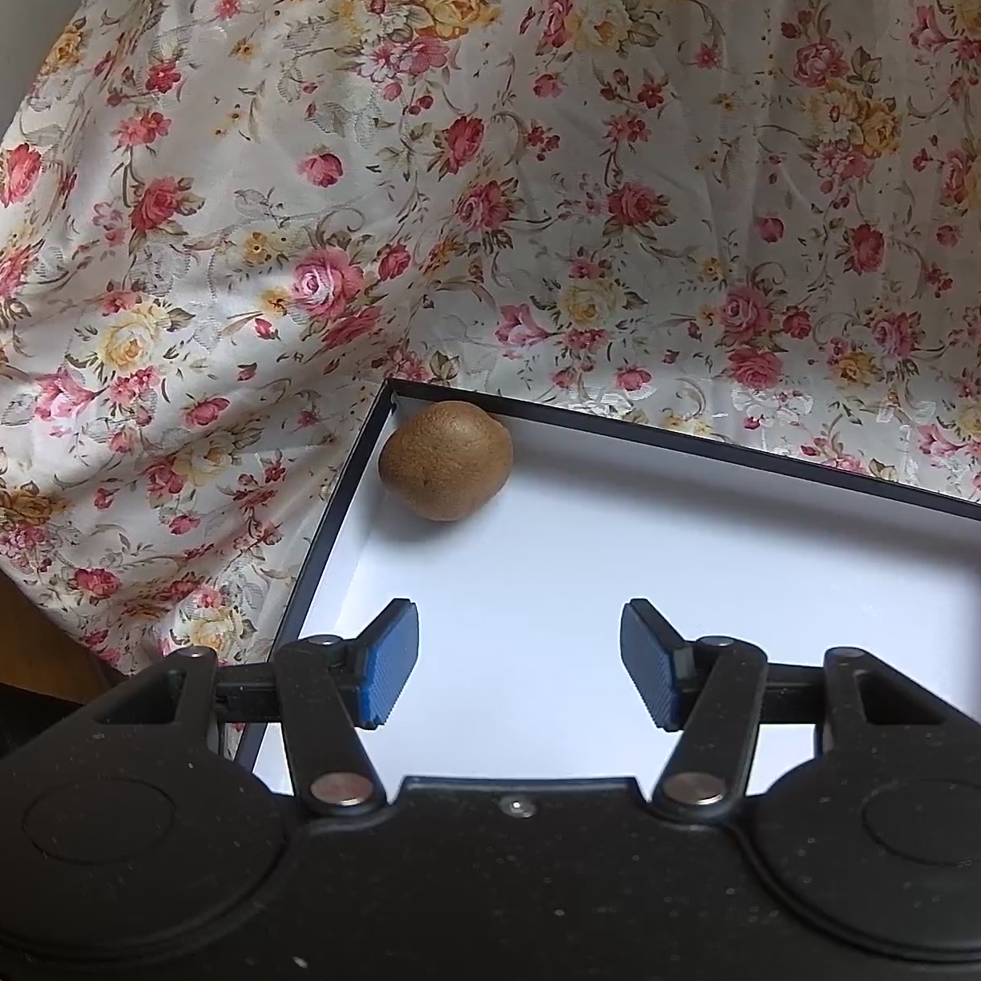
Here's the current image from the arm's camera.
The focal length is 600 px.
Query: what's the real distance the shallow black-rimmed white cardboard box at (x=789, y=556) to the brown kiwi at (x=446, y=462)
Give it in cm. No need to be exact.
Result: 16 cm
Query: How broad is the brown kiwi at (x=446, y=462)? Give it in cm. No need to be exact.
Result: 5 cm
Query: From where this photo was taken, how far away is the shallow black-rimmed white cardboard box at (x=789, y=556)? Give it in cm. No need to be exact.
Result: 25 cm
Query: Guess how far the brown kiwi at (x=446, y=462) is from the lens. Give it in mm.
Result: 237 mm
